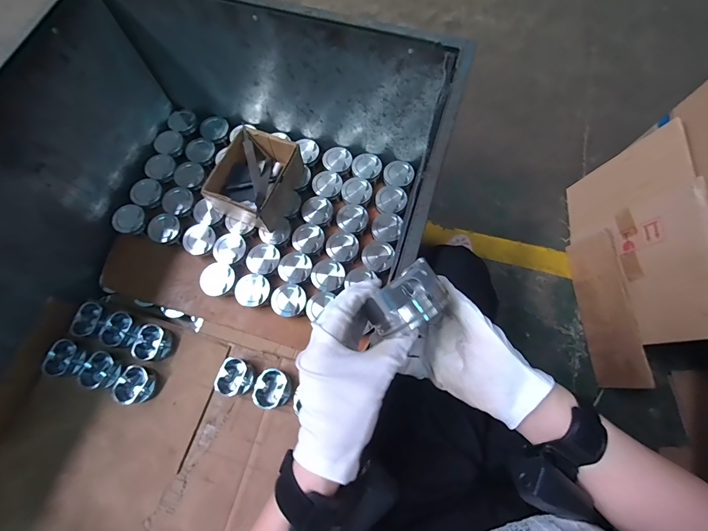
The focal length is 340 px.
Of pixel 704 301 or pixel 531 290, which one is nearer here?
pixel 704 301

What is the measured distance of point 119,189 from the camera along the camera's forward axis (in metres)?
0.814

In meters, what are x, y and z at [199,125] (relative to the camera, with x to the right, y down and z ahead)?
(-0.411, -0.371, 0.890)

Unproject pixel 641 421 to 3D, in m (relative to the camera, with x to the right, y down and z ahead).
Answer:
(0.873, 0.475, 1.017)

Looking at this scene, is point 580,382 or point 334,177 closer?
point 334,177

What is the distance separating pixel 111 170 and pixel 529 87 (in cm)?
155.3

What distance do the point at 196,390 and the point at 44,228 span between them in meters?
0.450

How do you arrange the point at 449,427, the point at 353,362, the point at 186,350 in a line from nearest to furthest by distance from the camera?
the point at 353,362
the point at 449,427
the point at 186,350

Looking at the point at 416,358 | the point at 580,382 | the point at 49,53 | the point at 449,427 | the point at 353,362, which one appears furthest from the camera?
the point at 580,382

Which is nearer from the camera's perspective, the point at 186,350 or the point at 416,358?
the point at 416,358

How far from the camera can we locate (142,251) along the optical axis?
2.671 ft

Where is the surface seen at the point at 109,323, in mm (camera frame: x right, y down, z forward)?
(-541, 128, 743)

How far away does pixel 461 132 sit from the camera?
3.995 feet

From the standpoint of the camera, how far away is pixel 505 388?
297 millimetres

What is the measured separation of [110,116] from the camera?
73.4cm

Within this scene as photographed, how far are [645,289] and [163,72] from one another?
1359 mm

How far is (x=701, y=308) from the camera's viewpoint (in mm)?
782

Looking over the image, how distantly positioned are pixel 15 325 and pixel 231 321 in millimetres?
406

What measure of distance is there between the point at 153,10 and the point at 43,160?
13.95 inches

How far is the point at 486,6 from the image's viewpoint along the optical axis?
1517 mm

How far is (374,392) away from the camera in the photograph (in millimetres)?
263

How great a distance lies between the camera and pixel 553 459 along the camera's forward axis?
283mm

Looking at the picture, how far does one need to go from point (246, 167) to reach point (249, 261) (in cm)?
22.6
